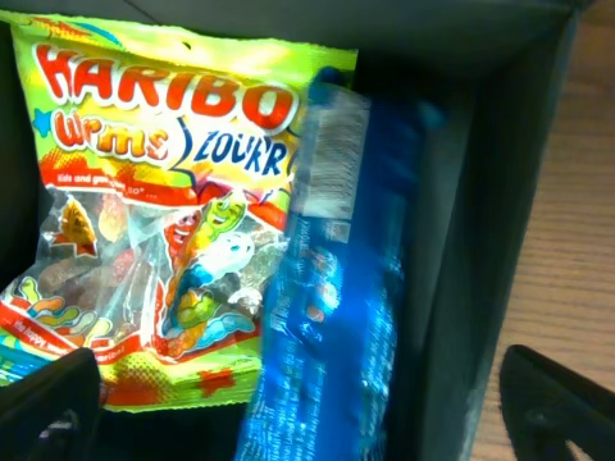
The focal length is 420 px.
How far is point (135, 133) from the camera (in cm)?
15.7
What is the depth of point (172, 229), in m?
0.163
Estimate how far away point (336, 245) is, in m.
0.134
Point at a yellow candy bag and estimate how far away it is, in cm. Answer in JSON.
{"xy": [164, 104], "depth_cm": 15.4}
